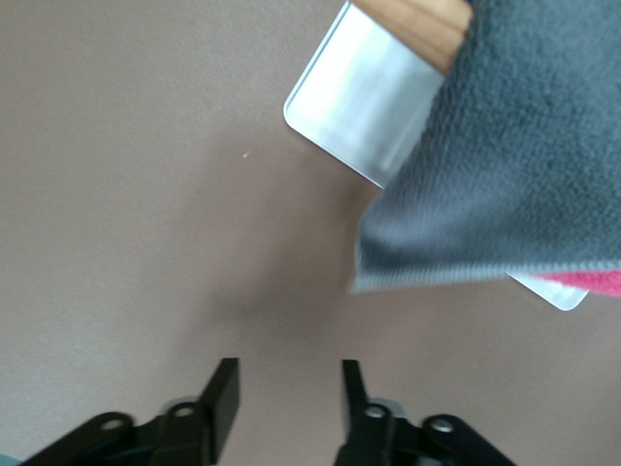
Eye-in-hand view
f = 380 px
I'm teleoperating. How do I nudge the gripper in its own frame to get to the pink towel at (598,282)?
4.5 in right, then 1.9 in up, then 1.0 in back
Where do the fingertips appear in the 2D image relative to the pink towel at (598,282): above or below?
below
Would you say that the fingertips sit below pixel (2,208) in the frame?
yes
